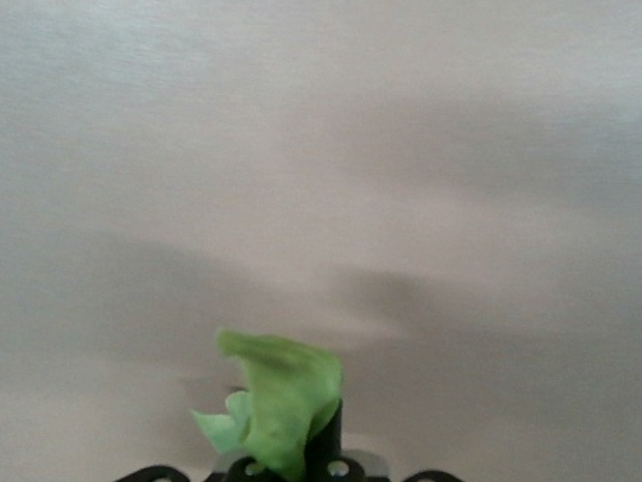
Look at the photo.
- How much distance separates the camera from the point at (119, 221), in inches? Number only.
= 8.0
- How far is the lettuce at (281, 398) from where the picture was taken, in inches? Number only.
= 5.2
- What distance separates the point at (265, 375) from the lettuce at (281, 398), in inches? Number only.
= 0.3
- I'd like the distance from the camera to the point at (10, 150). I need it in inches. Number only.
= 7.9
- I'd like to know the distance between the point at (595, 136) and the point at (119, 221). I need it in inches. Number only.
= 6.8
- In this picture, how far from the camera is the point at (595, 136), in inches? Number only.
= 7.1
